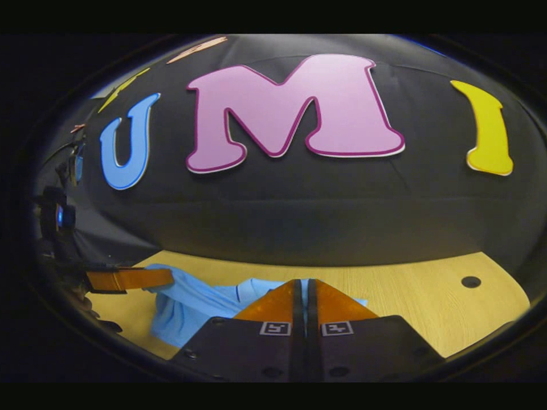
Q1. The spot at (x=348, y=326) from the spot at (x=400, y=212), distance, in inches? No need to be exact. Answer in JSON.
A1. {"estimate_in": 11}

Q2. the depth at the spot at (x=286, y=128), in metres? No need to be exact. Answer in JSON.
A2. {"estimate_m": 0.23}

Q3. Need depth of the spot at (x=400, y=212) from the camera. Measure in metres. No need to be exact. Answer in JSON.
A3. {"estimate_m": 0.25}

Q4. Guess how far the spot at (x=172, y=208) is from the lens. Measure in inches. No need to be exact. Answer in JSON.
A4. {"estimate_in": 16}

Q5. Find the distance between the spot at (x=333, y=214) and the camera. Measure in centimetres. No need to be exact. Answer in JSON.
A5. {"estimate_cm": 29}

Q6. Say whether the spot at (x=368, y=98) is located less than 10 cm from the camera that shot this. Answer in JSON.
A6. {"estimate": false}

